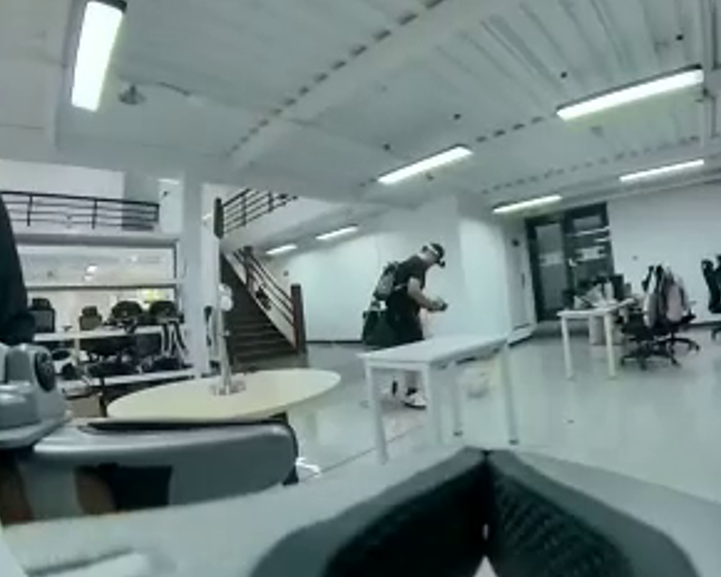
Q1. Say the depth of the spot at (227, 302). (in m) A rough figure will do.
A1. 1.6 meters.

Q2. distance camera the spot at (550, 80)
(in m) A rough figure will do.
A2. 2.6 meters.

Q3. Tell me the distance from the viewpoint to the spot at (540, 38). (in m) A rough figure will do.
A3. 2.1 meters.

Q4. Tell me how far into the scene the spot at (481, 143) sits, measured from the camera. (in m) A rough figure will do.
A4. 3.9 meters.

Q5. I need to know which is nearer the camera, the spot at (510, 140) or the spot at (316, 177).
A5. The spot at (510, 140).

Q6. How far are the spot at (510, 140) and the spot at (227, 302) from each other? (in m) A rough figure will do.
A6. 3.4 meters.

